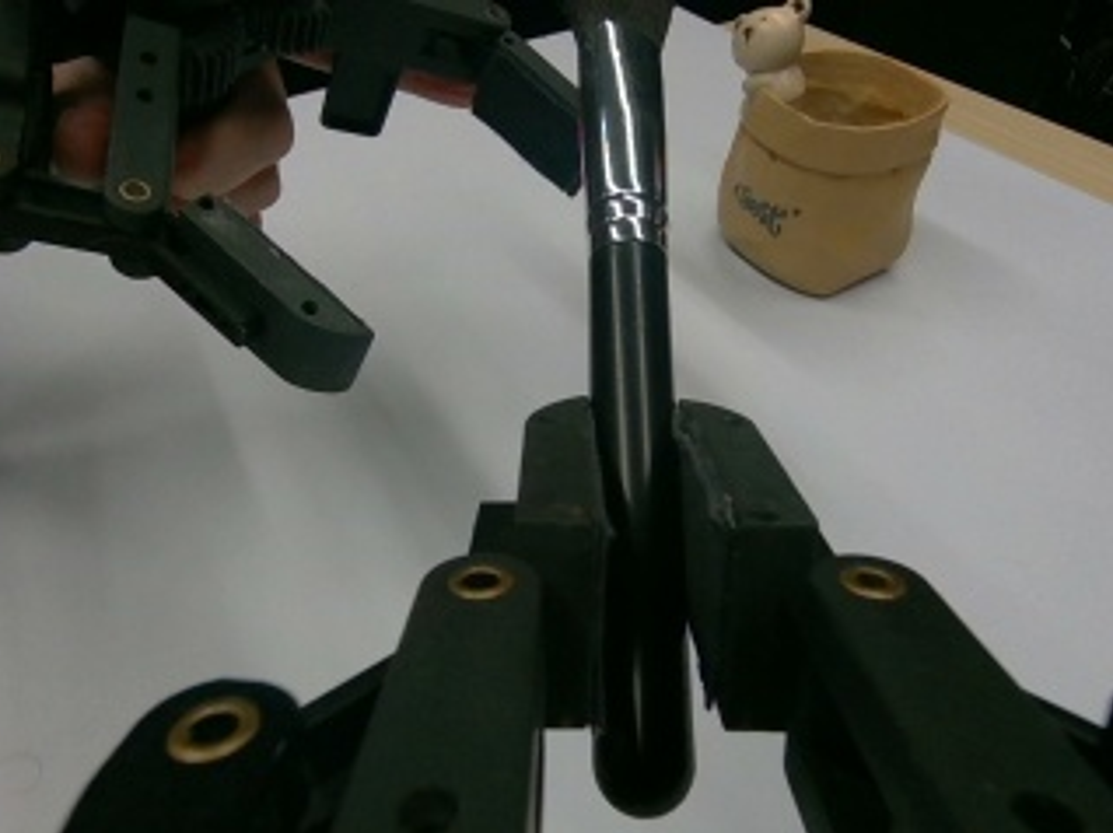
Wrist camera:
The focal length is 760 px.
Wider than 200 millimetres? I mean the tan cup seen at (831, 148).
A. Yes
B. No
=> B. No
